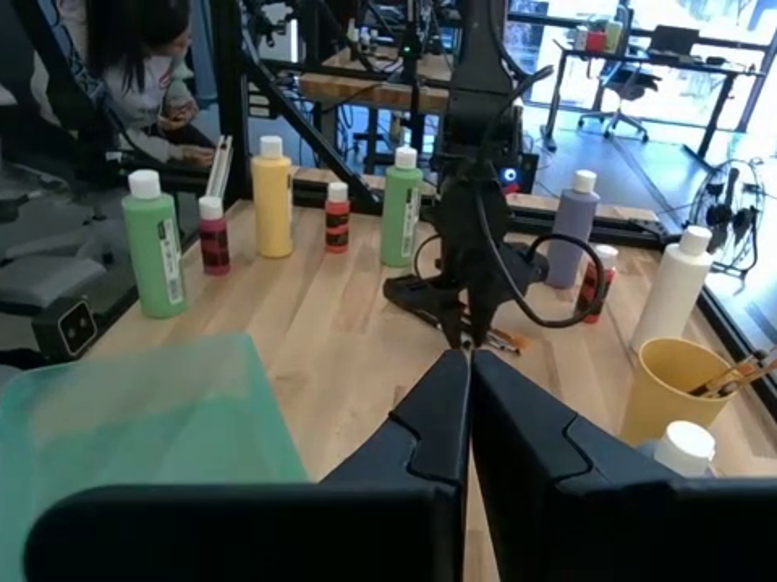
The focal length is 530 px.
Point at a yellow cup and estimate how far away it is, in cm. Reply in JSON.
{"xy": [679, 364], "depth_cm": 47.7}
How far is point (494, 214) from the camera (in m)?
0.452
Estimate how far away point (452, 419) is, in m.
0.074
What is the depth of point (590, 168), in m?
3.719
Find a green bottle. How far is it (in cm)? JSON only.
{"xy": [149, 210], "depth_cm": 53.2}
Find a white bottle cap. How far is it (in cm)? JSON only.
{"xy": [685, 450], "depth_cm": 28.4}
